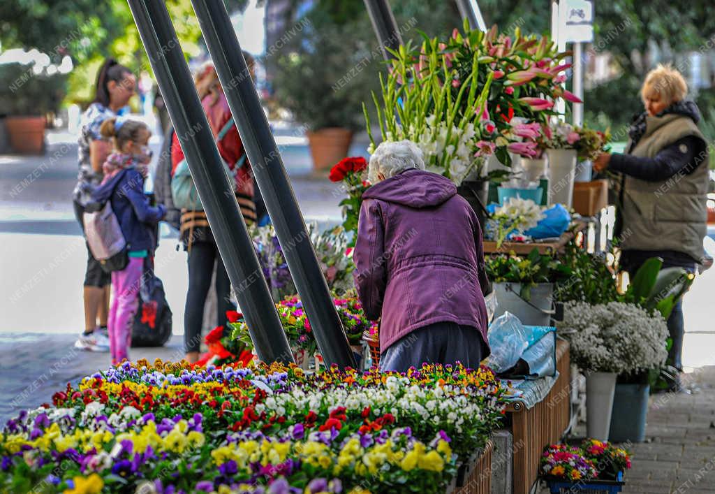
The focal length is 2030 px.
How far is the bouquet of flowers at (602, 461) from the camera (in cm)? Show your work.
Endpoints: (583, 454), (630, 454)
Real size: about 20.4 cm
Size in pixels = 630 - 583 = 47 px
Depth = focal length * real size / size in pixels = 2030 * 20.4 / 47 = 881.1 cm
